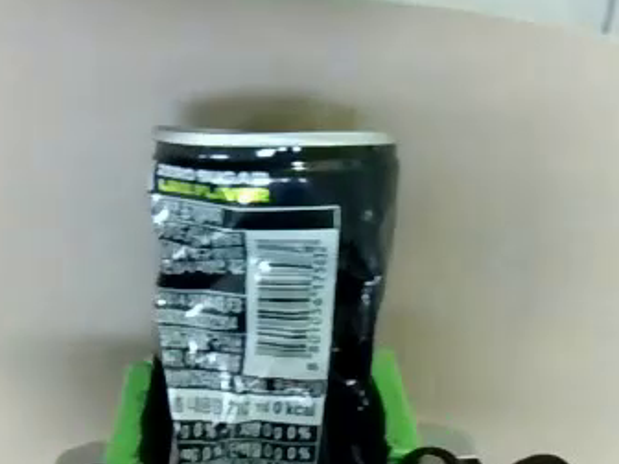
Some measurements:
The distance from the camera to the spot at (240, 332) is 4.7 inches.
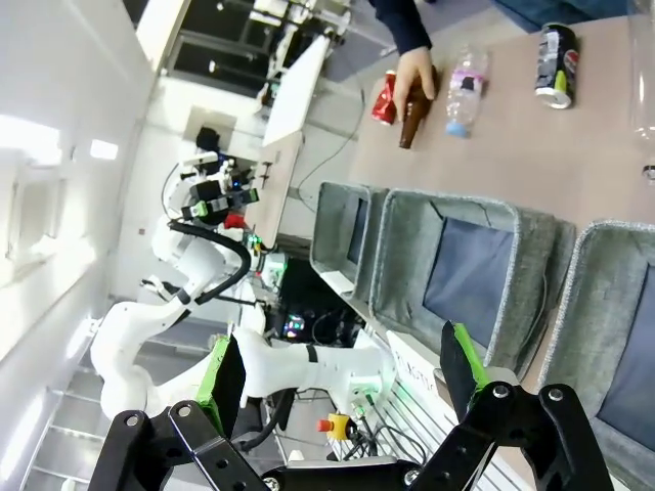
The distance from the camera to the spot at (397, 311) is 24.9 inches.
